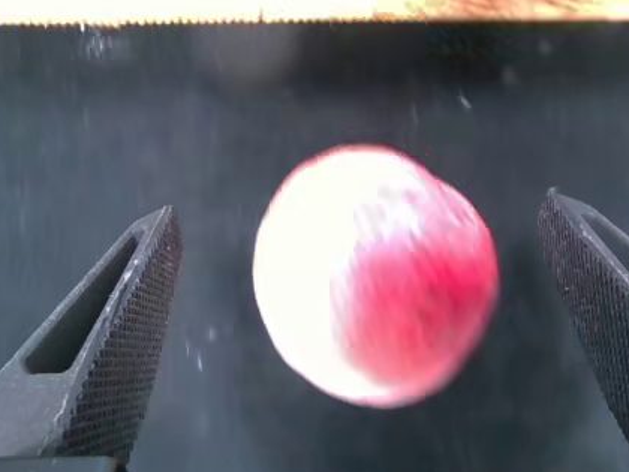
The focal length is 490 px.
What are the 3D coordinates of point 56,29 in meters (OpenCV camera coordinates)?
(-0.085, -0.068, 0.157)

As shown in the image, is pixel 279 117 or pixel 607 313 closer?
pixel 607 313

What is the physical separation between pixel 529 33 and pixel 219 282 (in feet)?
0.455

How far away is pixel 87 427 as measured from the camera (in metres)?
0.077

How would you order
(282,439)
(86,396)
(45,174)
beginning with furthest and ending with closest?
(282,439) > (45,174) > (86,396)

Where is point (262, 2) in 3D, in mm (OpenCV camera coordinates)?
(-17, -76, 156)

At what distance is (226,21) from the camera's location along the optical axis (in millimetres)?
160

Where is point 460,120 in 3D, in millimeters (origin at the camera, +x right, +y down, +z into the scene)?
(51, -40, 169)

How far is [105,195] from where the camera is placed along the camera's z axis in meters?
0.166

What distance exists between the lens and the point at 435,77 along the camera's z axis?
166mm

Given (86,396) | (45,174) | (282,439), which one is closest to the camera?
(86,396)

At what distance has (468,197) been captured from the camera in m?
0.173

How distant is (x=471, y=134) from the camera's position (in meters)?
0.169

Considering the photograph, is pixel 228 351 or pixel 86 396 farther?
pixel 228 351

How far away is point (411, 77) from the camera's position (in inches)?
6.52

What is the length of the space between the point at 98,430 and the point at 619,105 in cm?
18.8

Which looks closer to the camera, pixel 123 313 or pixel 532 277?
pixel 123 313

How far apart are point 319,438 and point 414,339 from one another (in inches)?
3.75

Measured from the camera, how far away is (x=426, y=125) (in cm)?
16.8

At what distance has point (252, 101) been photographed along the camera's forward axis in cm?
16.4

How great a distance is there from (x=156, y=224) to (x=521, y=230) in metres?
0.129

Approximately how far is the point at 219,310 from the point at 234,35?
3.75 inches

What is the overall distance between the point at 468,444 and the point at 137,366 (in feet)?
0.469
